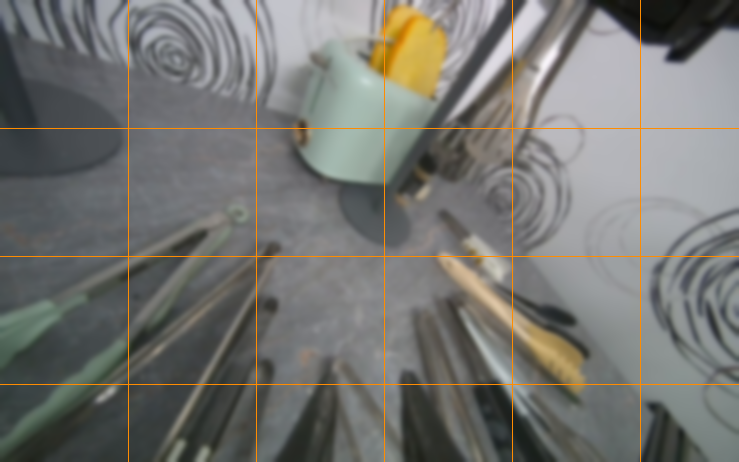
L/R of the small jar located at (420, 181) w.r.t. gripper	right
